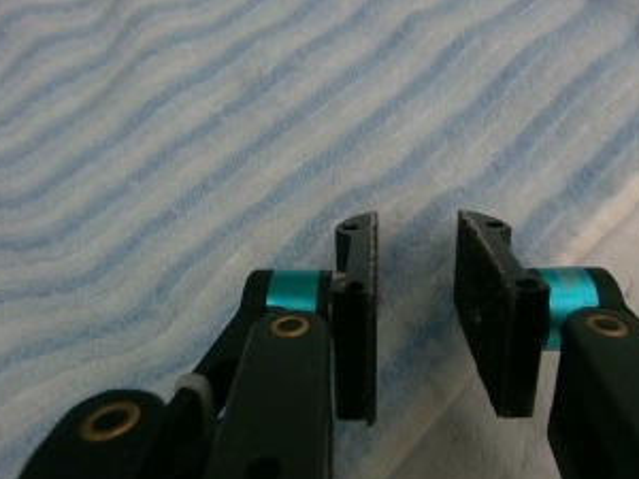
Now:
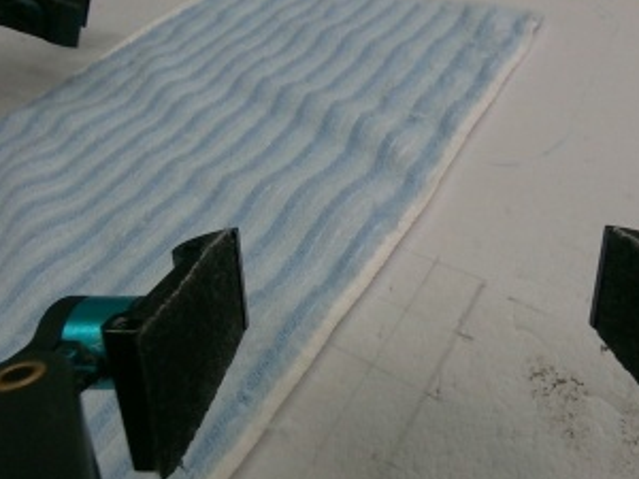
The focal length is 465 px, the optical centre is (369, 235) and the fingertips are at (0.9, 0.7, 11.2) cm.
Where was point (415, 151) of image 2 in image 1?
out of view
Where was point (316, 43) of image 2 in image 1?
out of view
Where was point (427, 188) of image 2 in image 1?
out of view
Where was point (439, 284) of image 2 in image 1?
out of view
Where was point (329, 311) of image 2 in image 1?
[572, 240]
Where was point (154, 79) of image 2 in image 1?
out of view
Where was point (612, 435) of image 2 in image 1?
out of view
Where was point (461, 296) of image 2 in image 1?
out of view
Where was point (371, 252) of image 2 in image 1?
out of view
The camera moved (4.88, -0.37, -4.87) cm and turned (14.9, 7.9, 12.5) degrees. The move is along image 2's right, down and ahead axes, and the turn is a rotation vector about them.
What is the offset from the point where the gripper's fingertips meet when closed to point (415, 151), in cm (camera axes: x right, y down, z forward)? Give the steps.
In image 1: out of view, so can't triangulate
Estimated depth ≈ 22.2 cm
Right of the camera = (x - centre x) · depth / focal length = (415 - 369) · 22.2 / 465 = 2.2 cm
Down from the camera = (y - centre y) · depth / focal length = (151 - 235) · 22.2 / 465 = -4.0 cm
From the fingertips = (right, down, depth) - fingertips = (2.2, -4.0, 22.2) - (0.9, 0.7, 11.2) = (1.3, -4.7, 11.0) cm
Between the fingers? no
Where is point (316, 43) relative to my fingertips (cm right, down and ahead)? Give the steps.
In image 1: out of view, so can't triangulate
Estimated depth ≈ 30.5 cm
Right of the camera = (x - centre x) · depth / focal length = (316 - 369) · 30.5 / 465 = -3.5 cm
Down from the camera = (y - centre y) · depth / focal length = (43 - 235) · 30.5 / 465 = -12.6 cm
From the fingertips = (right, down, depth) - fingertips = (-3.5, -12.6, 30.5) - (0.9, 0.7, 11.2) = (-4.4, -13.3, 19.3) cm
Between the fingers? no
